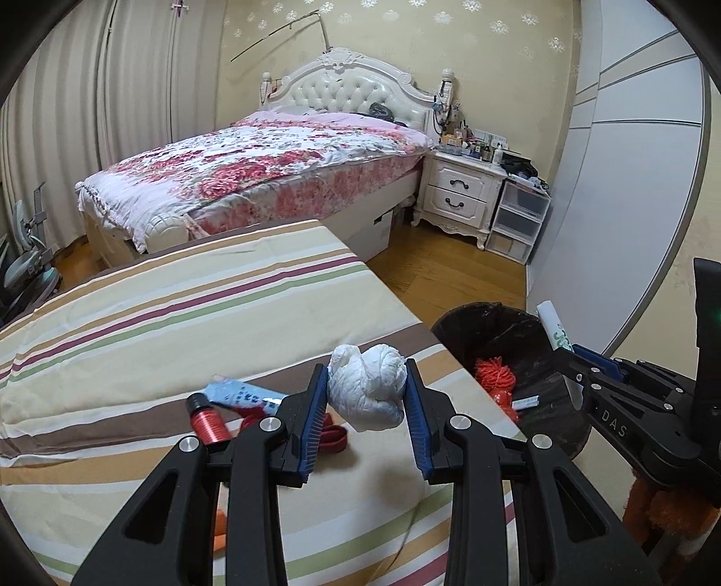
Input: What's the camera's distance to the striped tablecloth seen at [180, 306]? [centimeters] Number only.
Output: 25.0
Input: how much further back is the surface at [234, 384] compared to the red spool seen at [207, 421]
[centimeters] Number only.
Output: 3.8
Input: Is the tube seen at [554, 327] out past 8 cm from the camera? Write 1 for yes and 0 for no.
Output: 1
Input: What's the straight distance from the floral bed seen at [270, 167] over to the tube seen at [554, 327]? [centimeters] Number only.
Output: 77.2
Input: how far the surface at [503, 377] from the bin seen at [464, 324]
[centimeters] Number only.
Output: 11.5
Input: Now find how far the crumpled white tissue wad seen at [367, 387] is from the blue packet seen at [243, 396]. [centimeters] Number only.
Output: 12.3
Input: The surface at [519, 263]: how much farther than the crumpled white tissue wad seen at [367, 387]? [centimeters] Number only.
Output: 159.2
